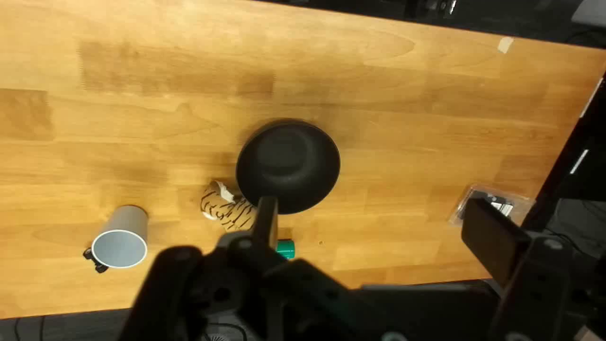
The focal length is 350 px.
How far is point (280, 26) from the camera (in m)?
0.517
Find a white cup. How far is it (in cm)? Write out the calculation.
Pixel: (122, 241)
Opposite edges: (117, 268), (119, 207)
Apparent span = √((119 - 117)² + (268 - 207)²) = 61 px
Real span ≈ 10.1 cm
Depth = focal length · real span / apparent span = 350 · 10.1 / 61 = 58.0 cm
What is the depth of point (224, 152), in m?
0.592
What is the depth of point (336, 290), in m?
0.086
